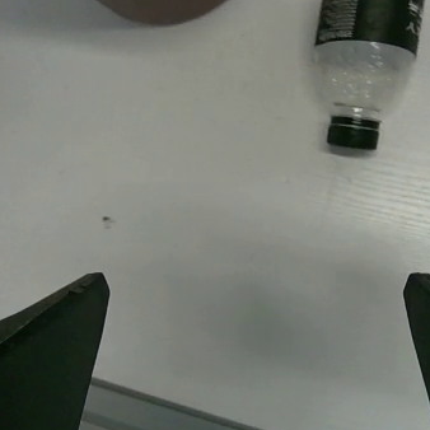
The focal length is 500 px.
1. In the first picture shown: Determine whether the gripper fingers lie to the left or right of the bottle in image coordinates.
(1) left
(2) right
1
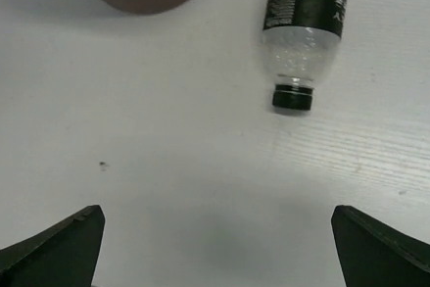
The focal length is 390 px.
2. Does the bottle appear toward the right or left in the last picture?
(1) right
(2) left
1
